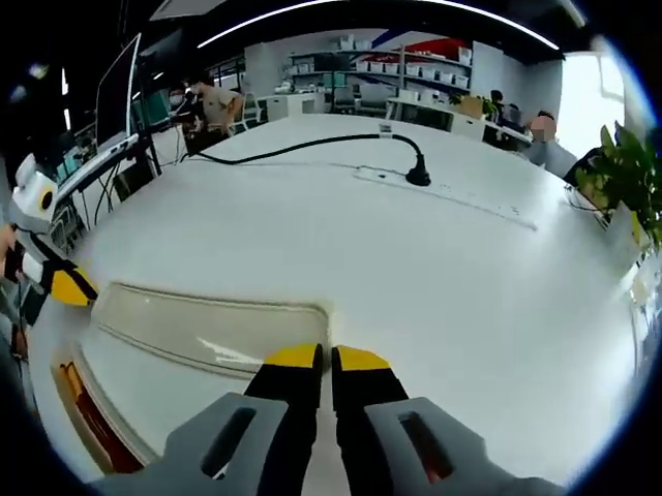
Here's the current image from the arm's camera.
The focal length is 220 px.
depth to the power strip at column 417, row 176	27.8 centimetres
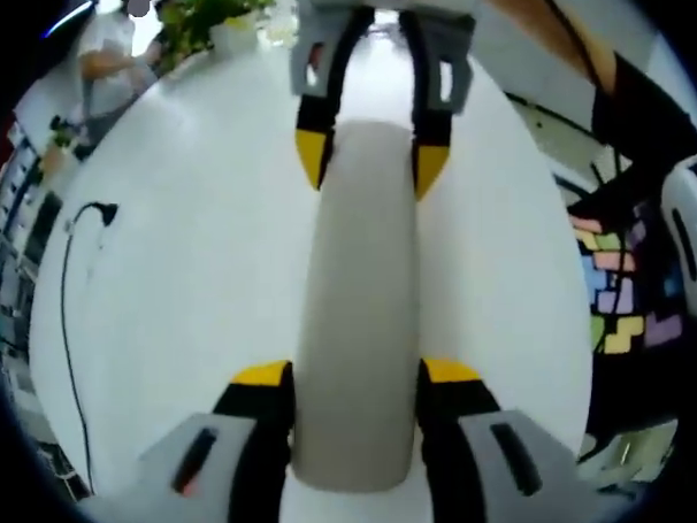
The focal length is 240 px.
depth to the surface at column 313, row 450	7.9 centimetres
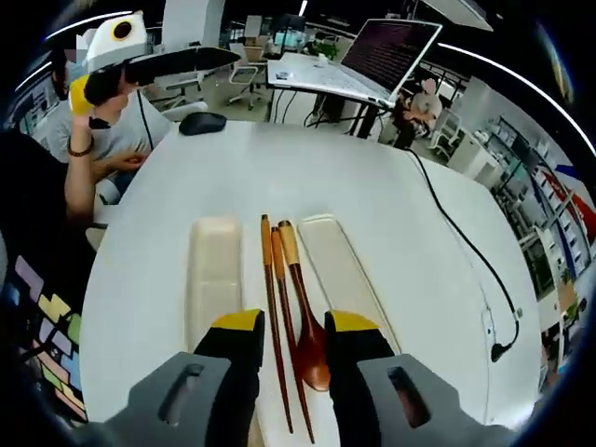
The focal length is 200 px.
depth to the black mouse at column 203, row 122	31.9 centimetres
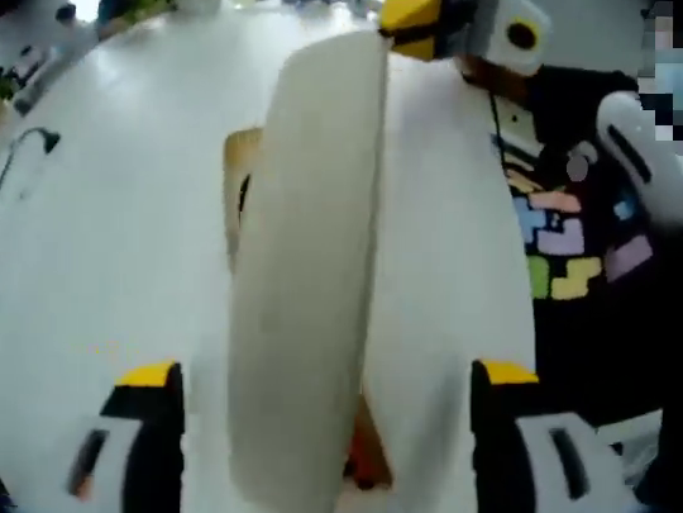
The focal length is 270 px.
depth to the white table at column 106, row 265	13.8 centimetres
